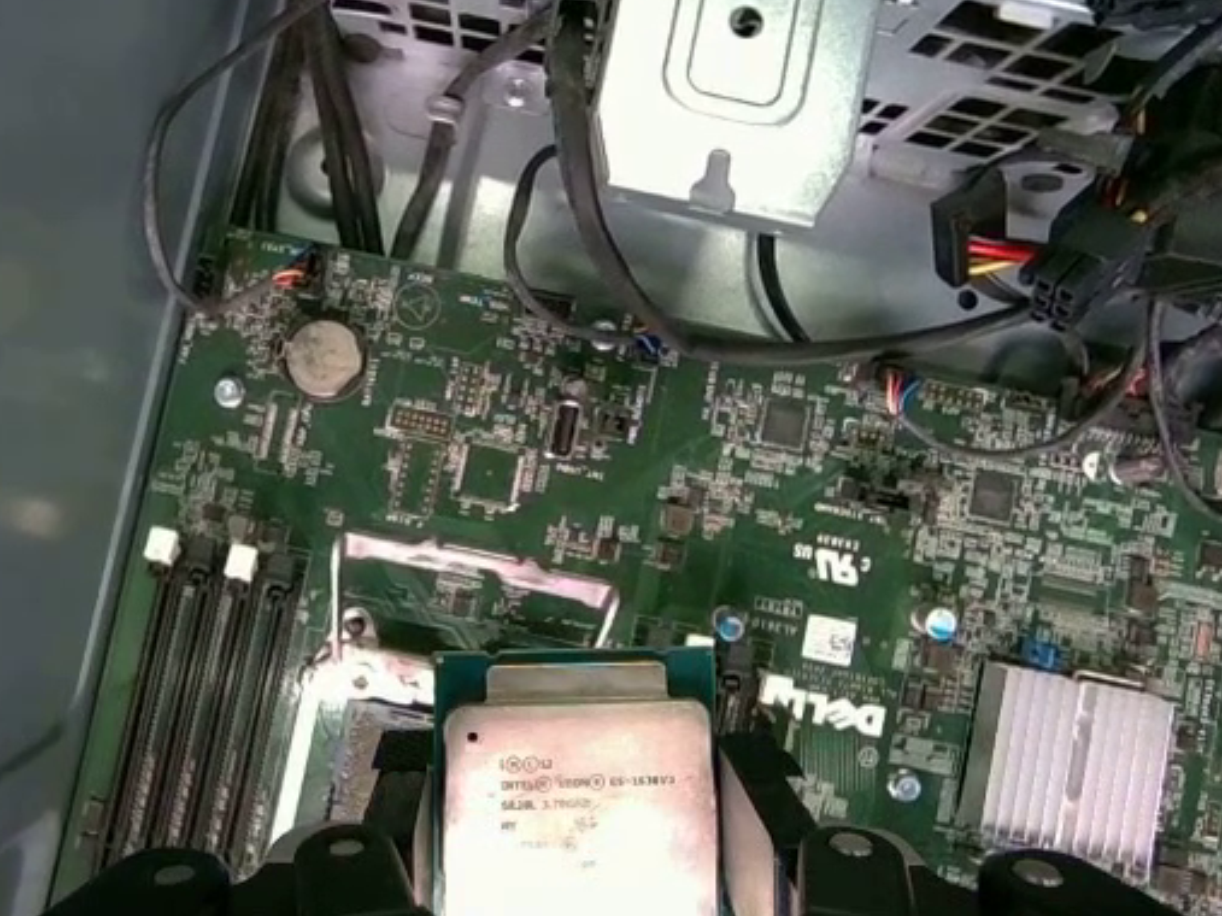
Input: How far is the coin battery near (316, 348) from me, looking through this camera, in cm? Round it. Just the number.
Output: 25
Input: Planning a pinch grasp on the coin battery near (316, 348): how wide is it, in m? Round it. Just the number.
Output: 0.02
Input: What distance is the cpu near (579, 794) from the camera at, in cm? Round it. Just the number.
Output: 15
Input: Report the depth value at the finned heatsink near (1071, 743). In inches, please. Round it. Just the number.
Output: 9
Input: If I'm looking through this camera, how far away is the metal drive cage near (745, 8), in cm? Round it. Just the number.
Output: 18
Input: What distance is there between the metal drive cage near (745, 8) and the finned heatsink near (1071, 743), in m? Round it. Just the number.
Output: 0.20
